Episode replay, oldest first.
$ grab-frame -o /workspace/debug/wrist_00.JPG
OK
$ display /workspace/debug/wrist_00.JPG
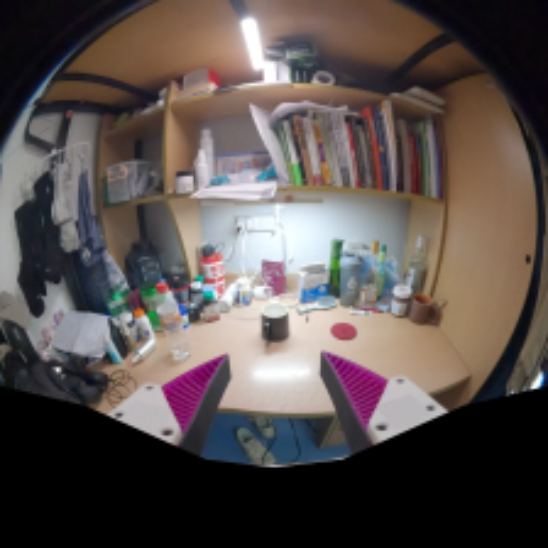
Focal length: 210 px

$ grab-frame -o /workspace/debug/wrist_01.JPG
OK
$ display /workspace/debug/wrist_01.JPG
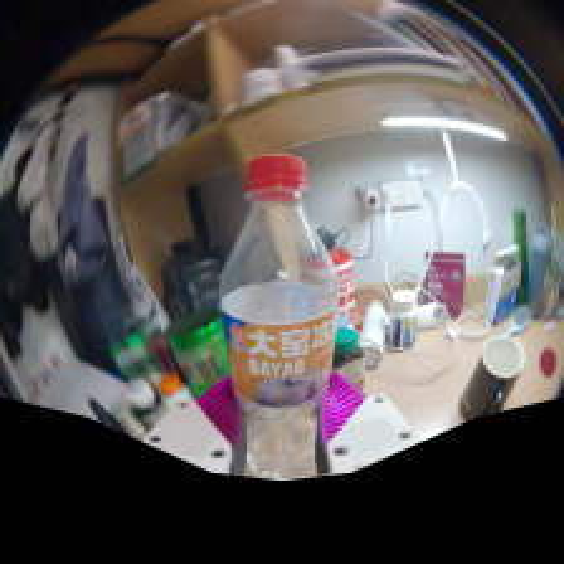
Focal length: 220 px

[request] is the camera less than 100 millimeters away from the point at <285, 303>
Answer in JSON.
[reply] {"answer": true}
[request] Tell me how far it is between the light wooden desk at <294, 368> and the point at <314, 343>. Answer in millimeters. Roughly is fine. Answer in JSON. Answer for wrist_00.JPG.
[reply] {"answer_mm": 128}
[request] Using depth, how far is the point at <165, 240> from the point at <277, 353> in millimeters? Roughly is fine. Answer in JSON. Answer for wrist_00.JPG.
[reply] {"answer_mm": 862}
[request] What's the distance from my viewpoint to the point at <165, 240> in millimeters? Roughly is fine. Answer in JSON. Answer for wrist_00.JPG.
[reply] {"answer_mm": 1057}
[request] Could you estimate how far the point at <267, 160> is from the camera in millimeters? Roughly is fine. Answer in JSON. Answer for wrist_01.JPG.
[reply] {"answer_mm": 78}
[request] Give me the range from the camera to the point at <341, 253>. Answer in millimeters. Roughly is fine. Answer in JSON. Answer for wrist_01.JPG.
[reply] {"answer_mm": 474}
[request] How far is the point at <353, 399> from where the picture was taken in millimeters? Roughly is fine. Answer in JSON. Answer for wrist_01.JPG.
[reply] {"answer_mm": 91}
